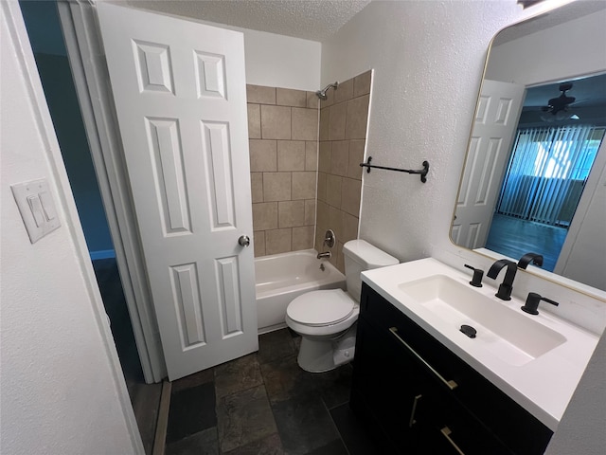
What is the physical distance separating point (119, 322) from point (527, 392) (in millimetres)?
2466

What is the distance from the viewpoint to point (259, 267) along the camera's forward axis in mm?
2473

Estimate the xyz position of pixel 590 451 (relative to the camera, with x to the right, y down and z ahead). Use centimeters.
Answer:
(40, 31, 35)

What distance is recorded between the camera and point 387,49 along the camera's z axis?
1.45m

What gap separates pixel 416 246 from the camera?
141 centimetres

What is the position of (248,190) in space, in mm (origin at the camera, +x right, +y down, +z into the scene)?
(-312, -214, 1427)

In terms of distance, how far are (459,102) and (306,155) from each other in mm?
1452

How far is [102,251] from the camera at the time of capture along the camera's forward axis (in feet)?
10.7

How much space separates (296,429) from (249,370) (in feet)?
1.62

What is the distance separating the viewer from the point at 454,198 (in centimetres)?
119

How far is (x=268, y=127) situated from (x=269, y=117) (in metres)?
0.09

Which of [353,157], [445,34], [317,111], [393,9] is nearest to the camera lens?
[445,34]

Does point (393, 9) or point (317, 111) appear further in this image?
point (317, 111)

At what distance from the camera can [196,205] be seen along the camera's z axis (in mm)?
1329

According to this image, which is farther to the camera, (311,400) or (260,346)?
(260,346)

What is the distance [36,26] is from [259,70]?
1829 mm

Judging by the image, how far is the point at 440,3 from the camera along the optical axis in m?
1.12

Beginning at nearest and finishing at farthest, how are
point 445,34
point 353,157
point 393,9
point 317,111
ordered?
point 445,34
point 393,9
point 353,157
point 317,111

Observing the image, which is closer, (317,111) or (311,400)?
(311,400)

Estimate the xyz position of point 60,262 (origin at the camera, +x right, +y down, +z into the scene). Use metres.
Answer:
(-0.59, 0.08, 0.60)

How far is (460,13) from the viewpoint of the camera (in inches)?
41.8

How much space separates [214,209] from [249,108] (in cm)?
114

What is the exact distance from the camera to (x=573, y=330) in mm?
812
